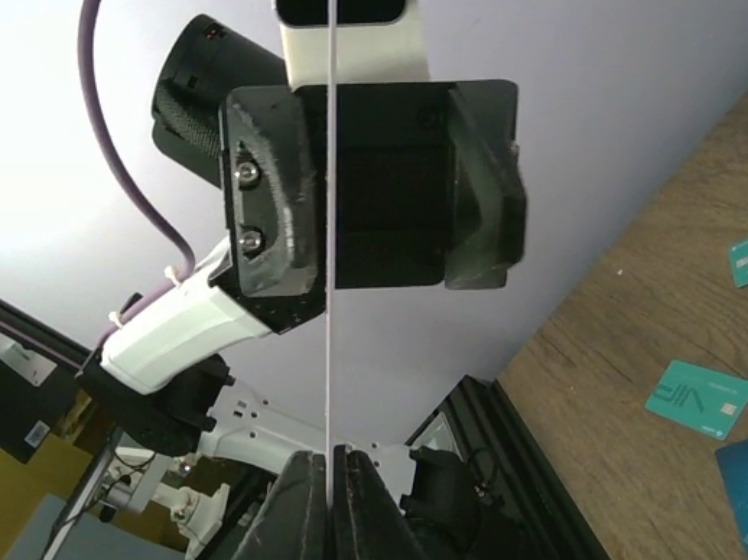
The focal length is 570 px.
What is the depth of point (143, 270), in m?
0.774
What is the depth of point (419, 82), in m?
0.182
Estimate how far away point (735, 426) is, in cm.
44.3
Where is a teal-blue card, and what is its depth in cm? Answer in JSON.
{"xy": [706, 400], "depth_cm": 47.8}
